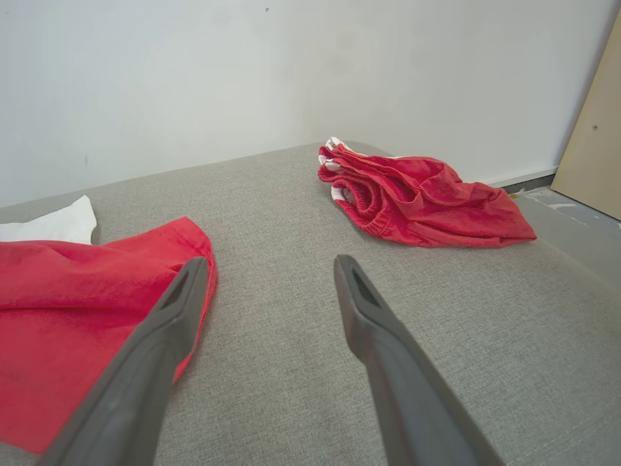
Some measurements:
Operator: What depth does the camera see the spot at pixel column 12, row 268 at? Use m. Round it. Just the number.
Robot: 0.19
Operator: what depth is the spot at pixel column 368, row 415 at
Use m. Round it. Just the number.
Robot: 0.18
Operator: How far is the spot at pixel column 368, row 415 away from the spot at pixel column 4, row 196? Use m. Round it. Just the number.
Robot: 0.72
Operator: How far does the spot at pixel column 241, row 41 lie from the point of view of this shot? Use m. Round it. Just the number.
Robot: 0.58
Operator: What's the distance from my viewpoint to the spot at pixel column 616, row 165? Use m. Round it. Just the number.
Robot: 0.87
